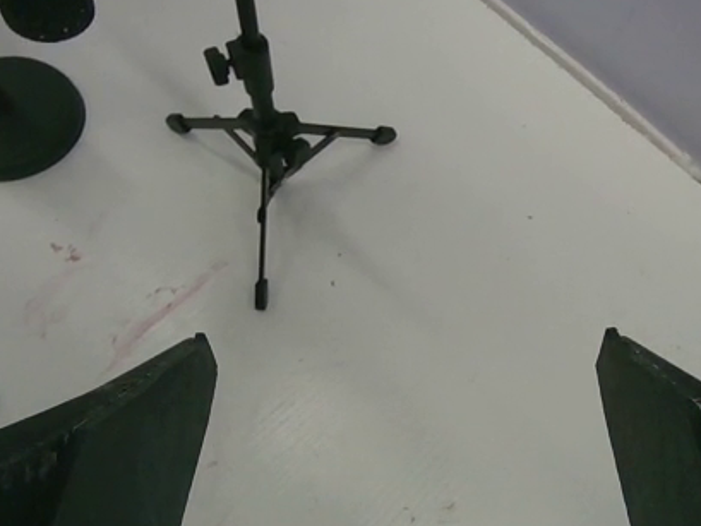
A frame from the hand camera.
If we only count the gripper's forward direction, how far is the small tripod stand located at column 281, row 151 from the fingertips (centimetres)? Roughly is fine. 27 cm
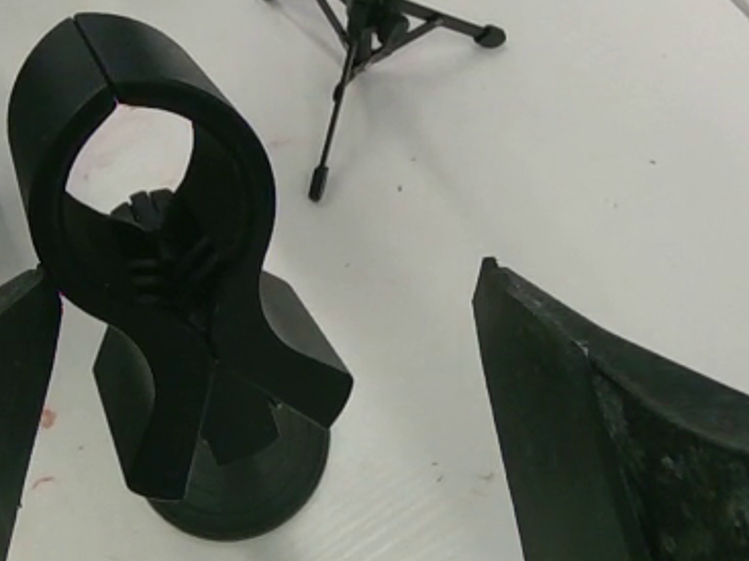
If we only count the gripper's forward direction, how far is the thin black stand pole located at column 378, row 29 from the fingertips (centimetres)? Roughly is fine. 30 cm
